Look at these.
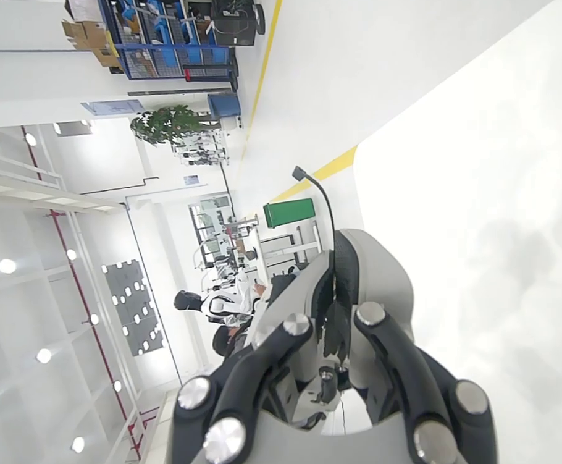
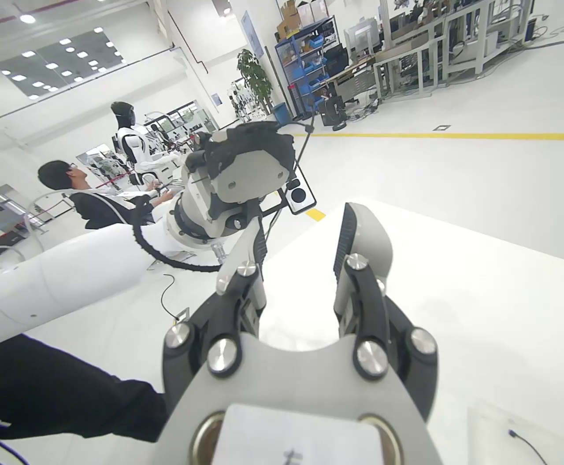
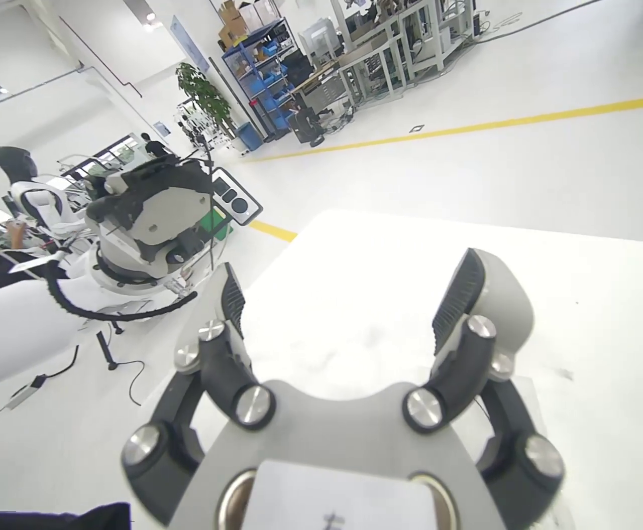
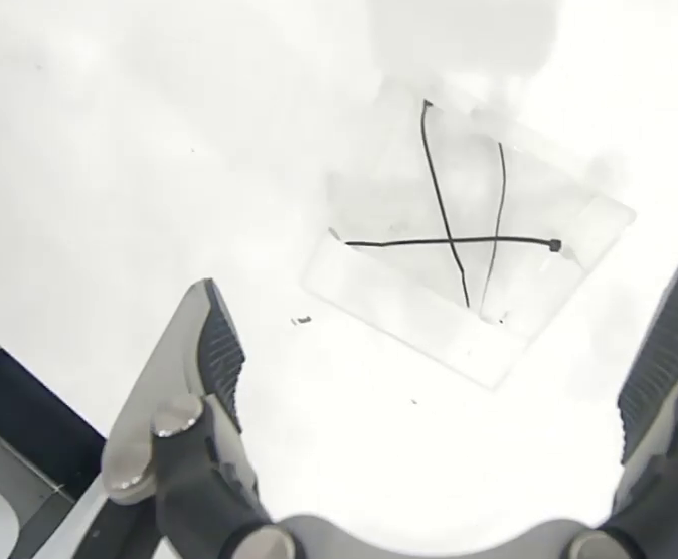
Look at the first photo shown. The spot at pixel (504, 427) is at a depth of 9.9 inches.
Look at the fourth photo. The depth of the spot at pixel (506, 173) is 6.7 inches.
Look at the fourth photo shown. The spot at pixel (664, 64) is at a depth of 5.1 inches.
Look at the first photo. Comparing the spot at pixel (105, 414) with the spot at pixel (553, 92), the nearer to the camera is the spot at pixel (553, 92).
